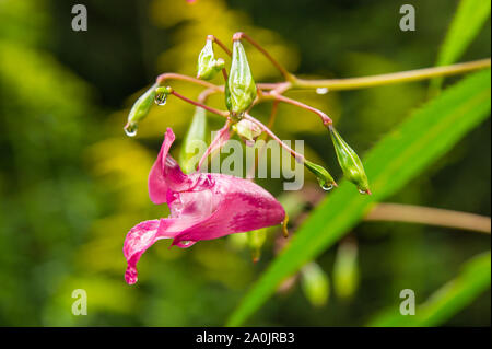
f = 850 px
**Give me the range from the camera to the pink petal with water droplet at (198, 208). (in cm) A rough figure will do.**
approx. 19 centimeters

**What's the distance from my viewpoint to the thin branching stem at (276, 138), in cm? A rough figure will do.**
approx. 19 centimeters

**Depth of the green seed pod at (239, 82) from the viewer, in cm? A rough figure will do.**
approx. 19 centimeters

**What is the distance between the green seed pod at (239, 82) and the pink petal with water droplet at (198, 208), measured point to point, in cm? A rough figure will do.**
approx. 3 centimeters

